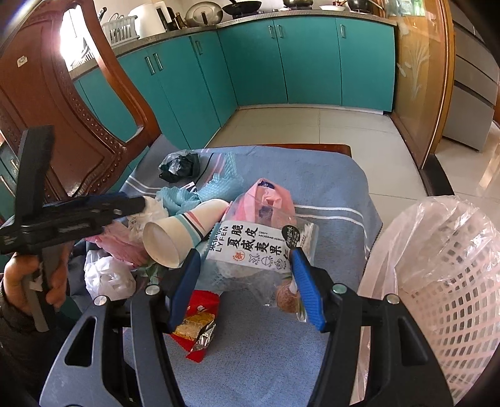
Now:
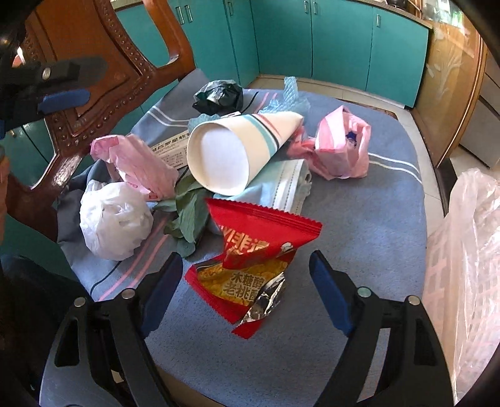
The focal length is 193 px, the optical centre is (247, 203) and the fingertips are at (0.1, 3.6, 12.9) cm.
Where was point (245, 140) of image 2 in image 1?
[174, 237]
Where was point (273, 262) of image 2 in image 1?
[205, 314]
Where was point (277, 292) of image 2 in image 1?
[212, 331]
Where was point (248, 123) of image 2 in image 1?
[177, 222]
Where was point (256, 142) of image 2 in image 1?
[182, 236]
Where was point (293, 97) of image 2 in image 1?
[231, 172]
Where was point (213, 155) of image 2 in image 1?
[159, 244]
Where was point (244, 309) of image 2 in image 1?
[192, 343]
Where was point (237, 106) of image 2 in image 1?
[192, 175]
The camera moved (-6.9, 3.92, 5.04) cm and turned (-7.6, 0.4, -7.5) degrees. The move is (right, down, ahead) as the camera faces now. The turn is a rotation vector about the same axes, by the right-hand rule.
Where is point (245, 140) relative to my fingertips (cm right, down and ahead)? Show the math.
In image 1: (174, 237)
Lens distortion: too large to triangulate
Estimated depth ≈ 11.2 cm
Right of the camera = (x − centre x) × depth ÷ focal length = (245 − 247) × 11.2 ÷ 193 = -0.1 cm
Down from the camera = (y − centre y) × depth ÷ focal length = (140 − 203) × 11.2 ÷ 193 = -3.7 cm
Offset = (right, down, depth) − fingertips = (-0.1, -3.7, 11.2) − (0.1, 3.6, 12.9) = (-0.2, -7.3, -1.7) cm
Between the fingers? no
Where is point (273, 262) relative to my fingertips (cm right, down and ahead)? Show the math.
In image 1: (205, 314)
Lens distortion: too large to triangulate
Estimated depth ≈ 11.8 cm
Right of the camera ≈ 1.6 cm
Down from the camera ≈ 3.8 cm
Offset = (right, down, depth) − fingertips = (1.6, 3.8, 11.8) − (0.1, 3.6, 12.9) = (1.5, 0.2, -1.1) cm
Between the fingers? yes
